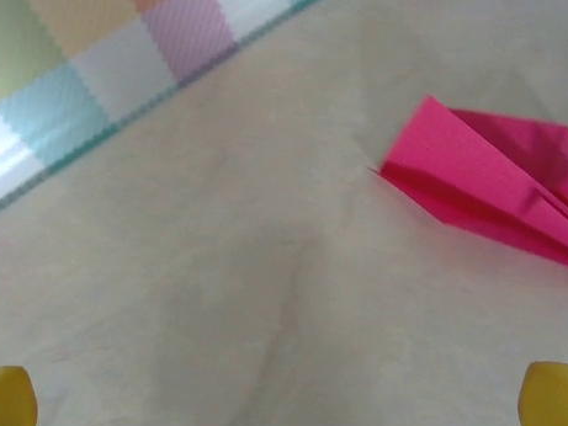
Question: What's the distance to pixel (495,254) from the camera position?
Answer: Approximately 31.3 centimeters

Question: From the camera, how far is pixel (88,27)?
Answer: Approximately 47.8 centimeters

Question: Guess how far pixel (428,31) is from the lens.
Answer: Approximately 48.1 centimeters

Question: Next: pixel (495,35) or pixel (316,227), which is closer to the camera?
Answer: Pixel (316,227)

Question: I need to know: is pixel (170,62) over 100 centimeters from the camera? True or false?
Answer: False

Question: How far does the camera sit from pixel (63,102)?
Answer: Approximately 49.9 centimeters

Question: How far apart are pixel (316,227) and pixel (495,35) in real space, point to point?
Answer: Approximately 25.9 centimeters

